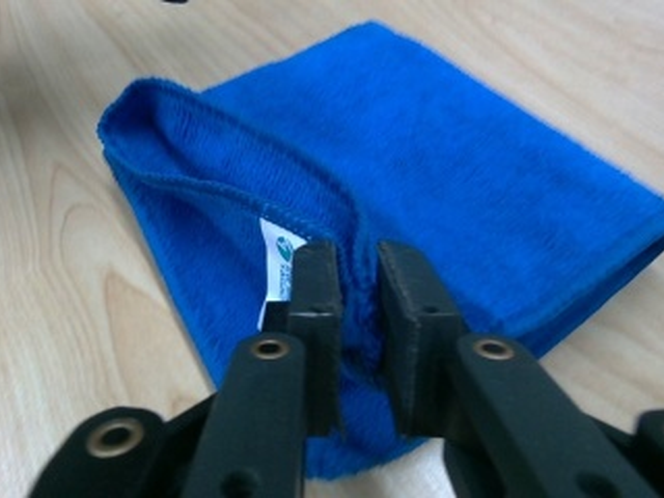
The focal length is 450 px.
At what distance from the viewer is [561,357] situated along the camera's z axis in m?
0.140

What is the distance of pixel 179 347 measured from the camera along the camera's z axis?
14.4 centimetres

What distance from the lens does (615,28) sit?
0.240 m

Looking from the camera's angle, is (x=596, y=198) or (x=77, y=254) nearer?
(x=596, y=198)

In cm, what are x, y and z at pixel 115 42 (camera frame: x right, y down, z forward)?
(-12.6, -12.0, 25.5)

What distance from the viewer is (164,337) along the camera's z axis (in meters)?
0.147

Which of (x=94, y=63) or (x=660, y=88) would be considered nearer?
(x=660, y=88)

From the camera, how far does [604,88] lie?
0.698 feet

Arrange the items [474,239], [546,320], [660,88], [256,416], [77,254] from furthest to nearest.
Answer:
[660,88], [77,254], [474,239], [546,320], [256,416]

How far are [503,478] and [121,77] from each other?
254 mm

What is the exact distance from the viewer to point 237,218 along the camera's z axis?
139 mm

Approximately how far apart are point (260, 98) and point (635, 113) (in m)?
0.164

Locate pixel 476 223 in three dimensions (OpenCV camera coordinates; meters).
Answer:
(0.046, -0.008, 0.148)

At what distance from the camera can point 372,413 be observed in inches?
4.28

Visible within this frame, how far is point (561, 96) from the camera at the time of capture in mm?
210

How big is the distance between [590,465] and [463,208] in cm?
11.2

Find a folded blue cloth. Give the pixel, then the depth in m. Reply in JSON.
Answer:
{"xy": [455, 164], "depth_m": 0.161}

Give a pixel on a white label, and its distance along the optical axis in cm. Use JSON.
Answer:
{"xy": [281, 266], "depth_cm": 12.4}

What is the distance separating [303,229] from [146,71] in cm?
18.2
